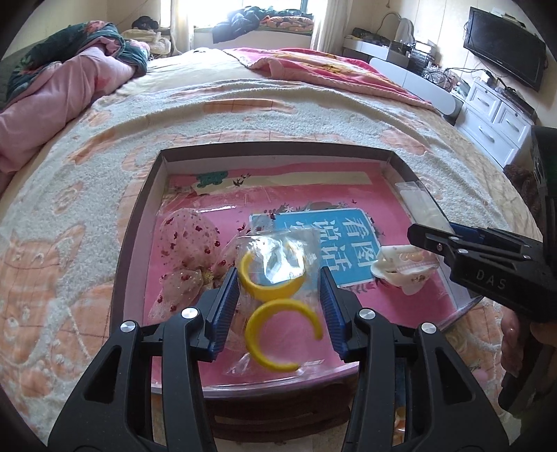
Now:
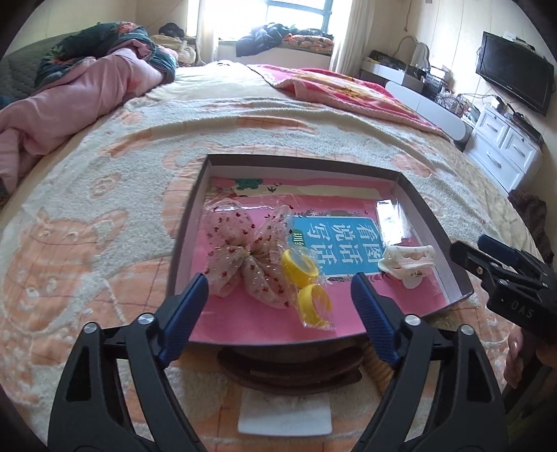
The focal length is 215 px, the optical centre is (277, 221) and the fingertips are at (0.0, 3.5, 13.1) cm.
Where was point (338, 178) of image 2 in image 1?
[319, 163]
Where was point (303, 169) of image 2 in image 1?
[276, 155]
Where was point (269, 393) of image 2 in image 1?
[241, 440]
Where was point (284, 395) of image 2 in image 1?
[258, 442]
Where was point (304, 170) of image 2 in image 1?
[278, 156]
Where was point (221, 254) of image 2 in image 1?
[174, 281]
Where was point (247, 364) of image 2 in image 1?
[212, 409]
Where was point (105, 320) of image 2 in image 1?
[72, 352]
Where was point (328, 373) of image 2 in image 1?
[310, 417]
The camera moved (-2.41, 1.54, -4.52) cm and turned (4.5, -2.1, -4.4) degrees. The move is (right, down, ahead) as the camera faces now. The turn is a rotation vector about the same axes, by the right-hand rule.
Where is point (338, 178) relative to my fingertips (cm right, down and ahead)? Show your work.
Same point in image 1: (319, 163)
Lens distortion: small
Corrected for the turn = (319, 163) rotated by (-4.5, 2.1, 4.4) degrees = (330, 184)
Disparity in x = 330 − 338 = -8 px, too small to triangulate
Estimated depth ≈ 30.6 cm
Right of the camera ≈ 8.9 cm
Down from the camera ≈ -6.4 cm
From the fingertips = (right, down, depth) − fingertips = (8.9, -6.4, 30.6) − (0.0, 3.5, 13.1) = (8.9, -9.9, 17.5) cm
Between the fingers? no
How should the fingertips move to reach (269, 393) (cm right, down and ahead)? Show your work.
Same point in image 1: (241, 440)
Lens distortion: too large to triangulate
Estimated depth ≈ 11.4 cm
Right of the camera ≈ -0.5 cm
Down from the camera ≈ 11.9 cm
From the fingertips = (right, down, depth) − fingertips = (-0.5, 11.9, 11.4) − (0.0, 3.5, 13.1) = (-0.5, 8.4, -1.7) cm
Between the fingers? no
